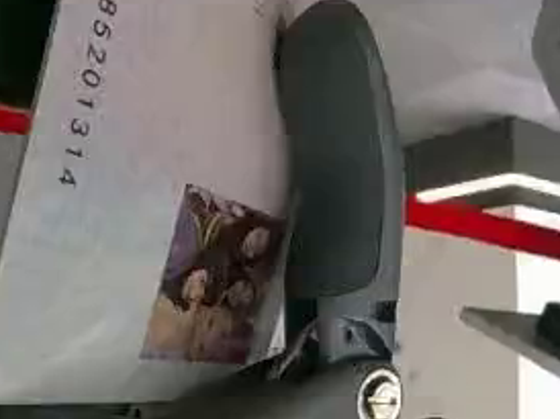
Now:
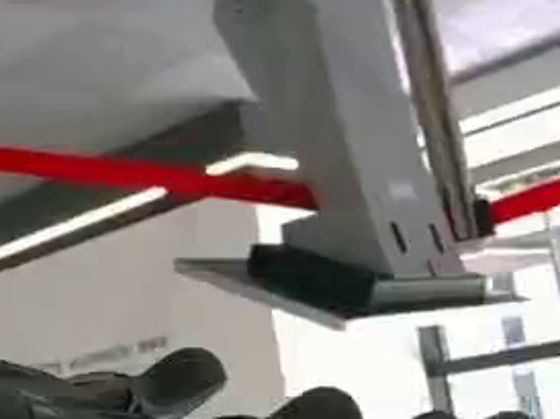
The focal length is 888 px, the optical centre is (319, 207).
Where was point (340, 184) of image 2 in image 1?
out of view
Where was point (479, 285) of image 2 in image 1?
out of view
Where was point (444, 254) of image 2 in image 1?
out of view
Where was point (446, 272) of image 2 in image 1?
out of view
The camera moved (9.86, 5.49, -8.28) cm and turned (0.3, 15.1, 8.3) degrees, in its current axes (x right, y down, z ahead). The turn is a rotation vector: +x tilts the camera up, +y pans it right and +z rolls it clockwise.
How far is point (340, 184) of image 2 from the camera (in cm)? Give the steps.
In image 1: out of view, so can't triangulate
Estimated depth ≈ 127.0 cm
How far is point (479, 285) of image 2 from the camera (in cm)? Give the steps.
In image 1: out of view, so can't triangulate
Estimated depth ≈ 136.4 cm
